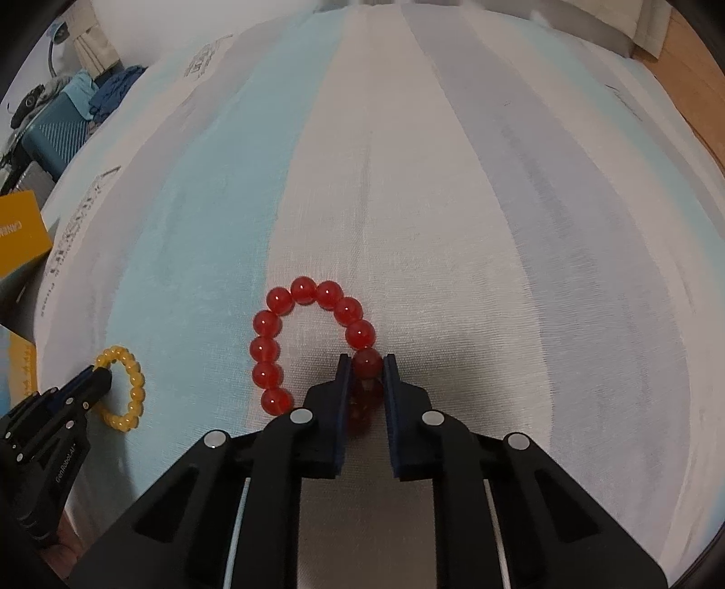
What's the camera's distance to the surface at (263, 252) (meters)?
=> 0.162
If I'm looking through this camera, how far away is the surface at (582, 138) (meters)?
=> 0.213
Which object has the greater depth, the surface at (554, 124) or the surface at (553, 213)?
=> surface at (554, 124)
